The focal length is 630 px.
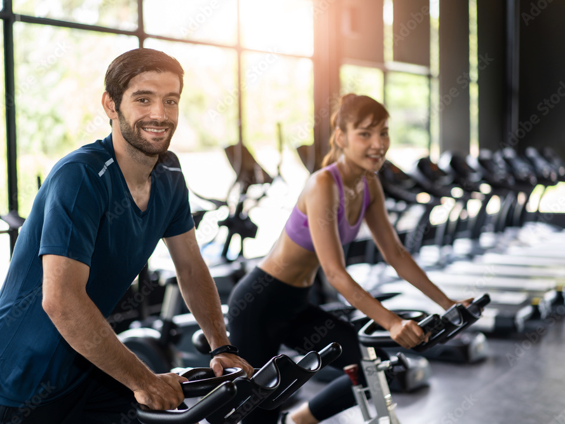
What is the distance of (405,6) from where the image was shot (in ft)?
24.6

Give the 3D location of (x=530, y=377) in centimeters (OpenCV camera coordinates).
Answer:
(144, 96, 363)

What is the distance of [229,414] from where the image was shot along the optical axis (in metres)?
1.25

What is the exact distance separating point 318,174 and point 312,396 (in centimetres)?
167

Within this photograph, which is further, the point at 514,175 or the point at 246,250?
the point at 514,175

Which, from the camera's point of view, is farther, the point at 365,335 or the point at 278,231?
the point at 278,231

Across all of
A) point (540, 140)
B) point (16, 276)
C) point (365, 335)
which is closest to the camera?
point (16, 276)

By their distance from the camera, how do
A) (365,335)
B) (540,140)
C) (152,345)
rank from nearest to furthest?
(365,335), (152,345), (540,140)

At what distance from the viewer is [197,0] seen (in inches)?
202

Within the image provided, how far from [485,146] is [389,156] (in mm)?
2821

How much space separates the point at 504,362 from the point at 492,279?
1912 millimetres

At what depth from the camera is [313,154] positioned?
16.0 feet

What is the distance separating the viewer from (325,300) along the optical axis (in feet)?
14.0

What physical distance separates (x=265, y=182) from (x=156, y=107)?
9.92ft

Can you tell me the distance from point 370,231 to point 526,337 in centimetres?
262

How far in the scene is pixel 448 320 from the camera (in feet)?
6.18

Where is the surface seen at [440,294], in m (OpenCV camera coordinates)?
(0.57, 0.30, 2.27)

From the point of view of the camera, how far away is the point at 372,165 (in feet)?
7.31

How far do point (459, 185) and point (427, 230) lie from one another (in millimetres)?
1351

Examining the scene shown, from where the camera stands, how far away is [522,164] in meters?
8.04

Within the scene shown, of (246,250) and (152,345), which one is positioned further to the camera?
(246,250)

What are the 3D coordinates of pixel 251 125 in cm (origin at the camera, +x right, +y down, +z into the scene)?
(-29, -80, 582)

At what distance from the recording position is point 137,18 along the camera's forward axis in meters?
4.60
